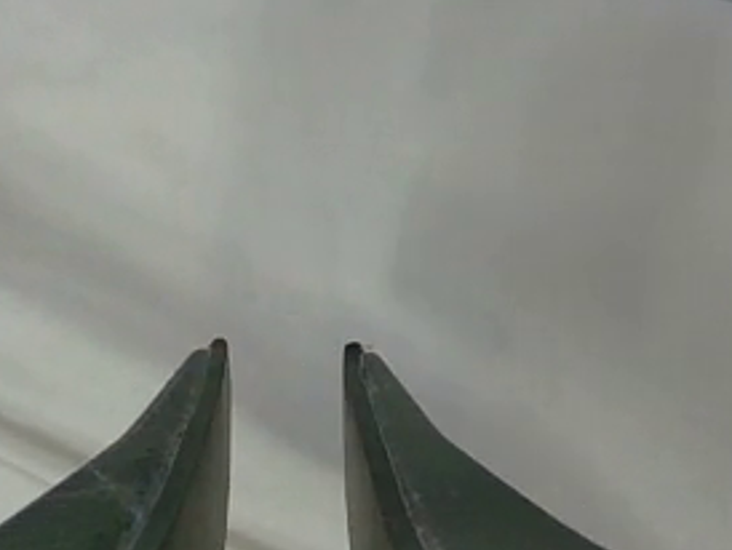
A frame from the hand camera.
Q: Could you figure out which of the spot at pixel (487, 17) and the spot at pixel (46, 380) is farther away? Use a full sentence.
A: Checking the spot at pixel (487, 17) against the spot at pixel (46, 380), the farther from the camera turns out to be the spot at pixel (46, 380).
Q: Roughly how far is the spot at pixel (642, 238) from the spot at pixel (671, 41) in the actual scene in cm? Round it. Use a full sentence.
A: Between the spot at pixel (642, 238) and the spot at pixel (671, 41), the distance is 3 cm.
Q: The spot at pixel (671, 41) is how far from the camera in cm? Round it. Use a full sentence.
A: In camera coordinates, the spot at pixel (671, 41) has a depth of 18 cm.
